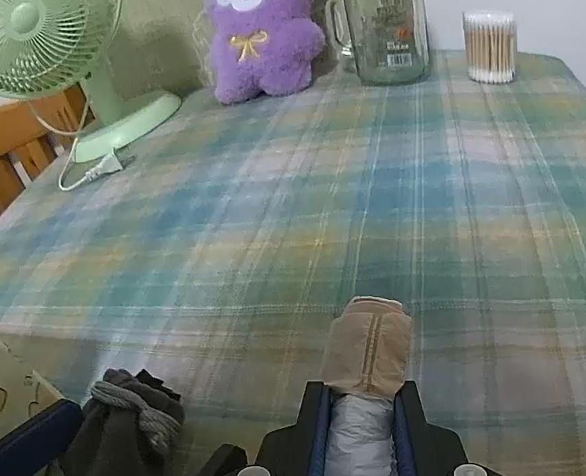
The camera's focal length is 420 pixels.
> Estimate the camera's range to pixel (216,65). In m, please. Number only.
0.469
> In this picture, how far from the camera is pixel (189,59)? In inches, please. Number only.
22.7
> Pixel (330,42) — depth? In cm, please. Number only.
47.8
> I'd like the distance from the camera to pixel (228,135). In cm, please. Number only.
41.2
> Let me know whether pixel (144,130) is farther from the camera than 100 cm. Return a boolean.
False
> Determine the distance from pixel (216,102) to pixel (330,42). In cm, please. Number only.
15.9
